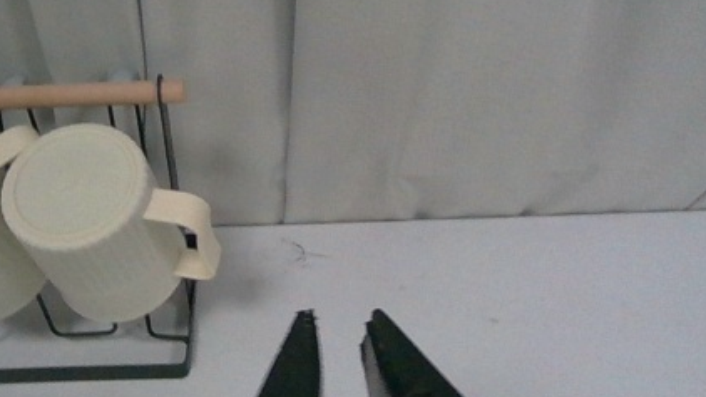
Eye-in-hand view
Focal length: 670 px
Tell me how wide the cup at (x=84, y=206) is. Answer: The real width of the cup at (x=84, y=206) is roughly 7.3 cm.
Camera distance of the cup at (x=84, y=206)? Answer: In camera coordinates, the cup at (x=84, y=206) has a depth of 32.3 cm.
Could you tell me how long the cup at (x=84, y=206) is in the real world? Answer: The overall length of the cup at (x=84, y=206) works out to 11.7 cm.
